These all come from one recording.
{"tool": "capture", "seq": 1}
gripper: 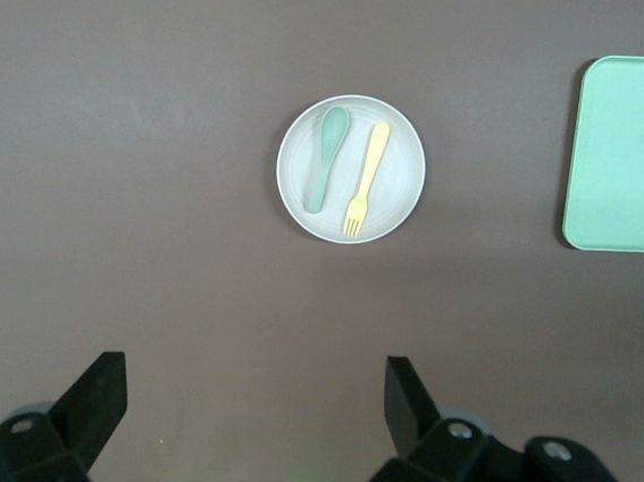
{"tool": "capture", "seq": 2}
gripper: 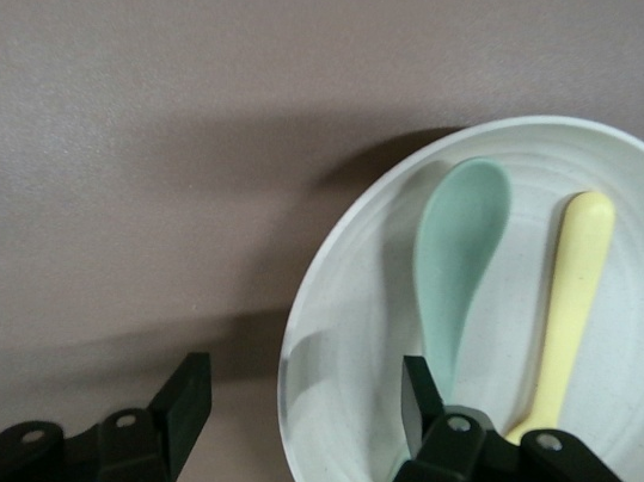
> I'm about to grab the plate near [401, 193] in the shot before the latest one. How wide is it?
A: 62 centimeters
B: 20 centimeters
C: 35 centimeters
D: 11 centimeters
B
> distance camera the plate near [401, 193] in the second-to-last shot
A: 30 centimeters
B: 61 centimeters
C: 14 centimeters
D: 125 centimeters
B
